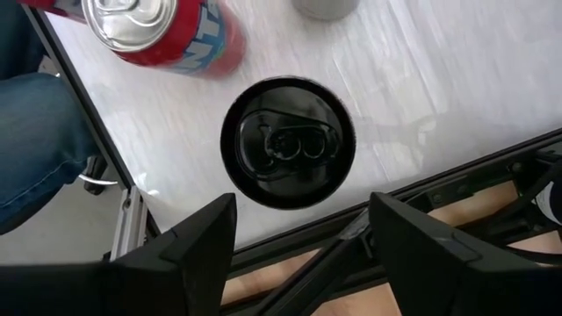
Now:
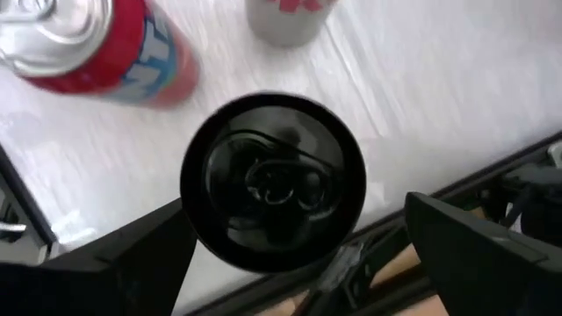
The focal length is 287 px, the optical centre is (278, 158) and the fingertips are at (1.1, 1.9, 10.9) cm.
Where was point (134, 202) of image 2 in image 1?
[192, 160]
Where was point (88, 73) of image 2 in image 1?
[159, 49]
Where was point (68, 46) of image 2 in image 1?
[147, 28]
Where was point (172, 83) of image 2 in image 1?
[221, 56]
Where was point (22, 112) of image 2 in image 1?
[111, 80]
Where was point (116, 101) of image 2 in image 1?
[178, 71]
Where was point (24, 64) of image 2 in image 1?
[118, 43]
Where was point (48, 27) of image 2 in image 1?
[134, 15]
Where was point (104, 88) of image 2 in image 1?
[170, 60]
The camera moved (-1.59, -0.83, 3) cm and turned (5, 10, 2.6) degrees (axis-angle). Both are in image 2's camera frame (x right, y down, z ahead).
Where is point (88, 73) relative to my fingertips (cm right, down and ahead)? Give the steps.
Same point in image 1: (159, 49)
Lens distortion: small
Without the rotation = (159, 49) rotated by (-5, -10, -2.6) degrees = (95, 75)
Parallax in x = 95 - 88 = 7 px, too small to triangulate
Estimated depth: about 11.5 cm
Right of the camera = (x - centre x) * depth / focal length = (88 - 278) * 11.5 / 287 = -7.6 cm
Down from the camera = (y - centre y) * depth / focal length = (73 - 158) * 11.5 / 287 = -3.4 cm
From the fingertips = (right, down, depth) - fingertips = (-7.6, -3.4, 11.5) - (1.1, 1.9, 10.9) = (-8.7, -5.3, 0.6) cm
Between the fingers? no
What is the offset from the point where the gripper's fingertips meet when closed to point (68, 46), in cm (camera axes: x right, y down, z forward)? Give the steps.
Same point in image 1: (147, 28)
Lens distortion: small
Without the rotation = (147, 28) rotated by (-5, -10, -2.6) degrees = (81, 53)
Parallax in x = 81 - 68 = 13 px
Pixels from centre = 81 - 278 = -197 px
Depth = (focal length * move right - pixels from centre * move ahead) / parallax = (287 * (-1.59) - (-197) * 3) / 13 = (-456.33 - (-591)) / 13 = 134.67 / 13 = 10.4 cm
Right of the camera = (x - centre x) * depth / focal length = (68 - 278) * 10.4 / 287 = -7.6 cm
Down from the camera = (y - centre y) * depth / focal length = (46 - 158) * 10.4 / 287 = -4.1 cm
From the fingertips = (right, down, depth) - fingertips = (-7.6, -4.1, 10.4) - (1.1, 1.9, 10.9) = (-8.7, -6.0, -0.5) cm
Between the fingers? no
